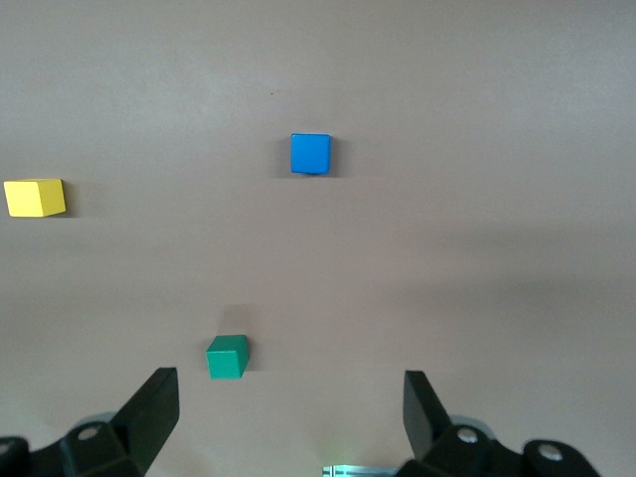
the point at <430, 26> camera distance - 50 centimeters
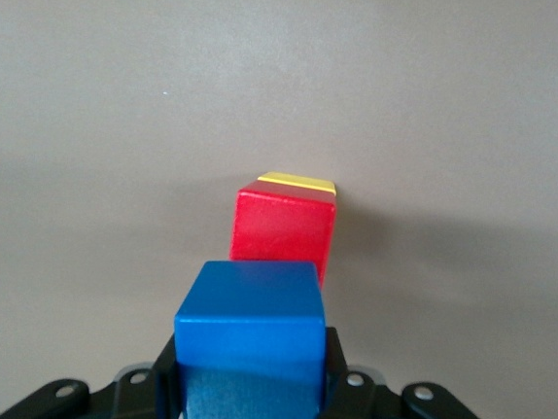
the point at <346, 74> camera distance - 26 centimeters
